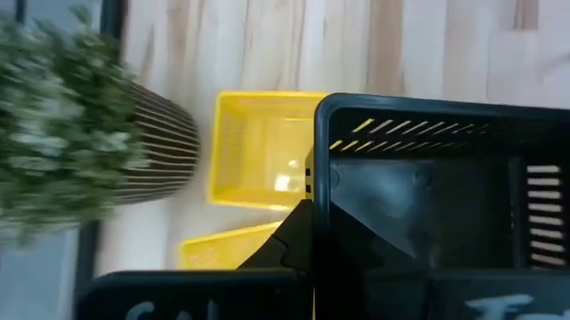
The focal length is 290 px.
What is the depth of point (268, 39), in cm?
34.4
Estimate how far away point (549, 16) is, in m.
0.29
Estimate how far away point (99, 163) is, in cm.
19.8
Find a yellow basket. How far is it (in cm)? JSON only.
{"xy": [264, 119], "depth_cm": 33.9}
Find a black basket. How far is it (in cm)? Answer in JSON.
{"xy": [436, 173], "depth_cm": 16.4}
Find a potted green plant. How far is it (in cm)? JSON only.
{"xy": [100, 138], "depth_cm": 19.2}
